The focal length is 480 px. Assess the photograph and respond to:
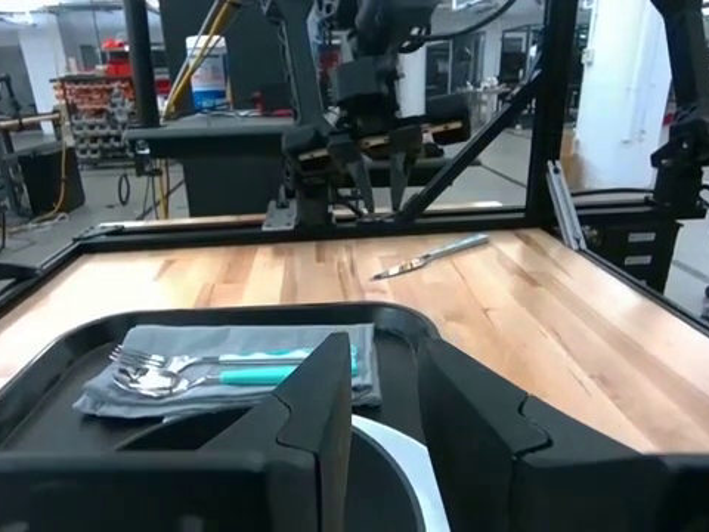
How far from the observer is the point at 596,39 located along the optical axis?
3419mm

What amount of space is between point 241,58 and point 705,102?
1.138 metres

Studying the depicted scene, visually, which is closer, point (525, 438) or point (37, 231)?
point (525, 438)

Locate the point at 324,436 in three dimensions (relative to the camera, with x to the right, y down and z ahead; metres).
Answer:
(-0.004, 0.024, 0.067)

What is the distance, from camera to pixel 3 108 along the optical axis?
3726 millimetres

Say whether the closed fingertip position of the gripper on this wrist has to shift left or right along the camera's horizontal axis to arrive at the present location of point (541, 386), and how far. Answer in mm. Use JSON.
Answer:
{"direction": "right", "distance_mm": 143}

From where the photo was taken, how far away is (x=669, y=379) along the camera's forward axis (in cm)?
39.1

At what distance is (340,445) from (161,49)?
1.618m

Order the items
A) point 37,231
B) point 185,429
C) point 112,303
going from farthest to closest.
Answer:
point 37,231
point 112,303
point 185,429

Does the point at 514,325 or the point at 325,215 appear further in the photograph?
the point at 325,215

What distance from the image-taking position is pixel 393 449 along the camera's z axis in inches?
10.80

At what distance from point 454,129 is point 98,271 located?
492mm

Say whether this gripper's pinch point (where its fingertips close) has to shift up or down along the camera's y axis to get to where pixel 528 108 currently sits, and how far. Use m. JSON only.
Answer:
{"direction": "up", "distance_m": 0.251}

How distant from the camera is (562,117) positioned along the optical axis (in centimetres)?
70.9

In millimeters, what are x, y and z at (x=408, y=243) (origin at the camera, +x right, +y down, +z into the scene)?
(78, -34, 708)

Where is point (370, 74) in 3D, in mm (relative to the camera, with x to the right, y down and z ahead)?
(14, -177, 443)

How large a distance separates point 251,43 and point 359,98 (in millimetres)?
1084

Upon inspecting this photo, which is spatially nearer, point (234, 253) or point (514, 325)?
point (514, 325)

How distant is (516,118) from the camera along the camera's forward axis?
71.5cm

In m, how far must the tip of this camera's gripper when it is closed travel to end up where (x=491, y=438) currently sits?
0.046

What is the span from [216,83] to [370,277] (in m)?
0.854

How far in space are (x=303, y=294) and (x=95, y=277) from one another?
0.938ft

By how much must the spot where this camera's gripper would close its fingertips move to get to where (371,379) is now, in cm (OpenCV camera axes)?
(0.6, 7.1, 27.7)

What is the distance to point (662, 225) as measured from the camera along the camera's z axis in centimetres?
77.7

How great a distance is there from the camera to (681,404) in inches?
14.26

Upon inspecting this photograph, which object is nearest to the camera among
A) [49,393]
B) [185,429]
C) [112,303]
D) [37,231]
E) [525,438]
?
[525,438]

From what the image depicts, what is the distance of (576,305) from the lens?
515 millimetres
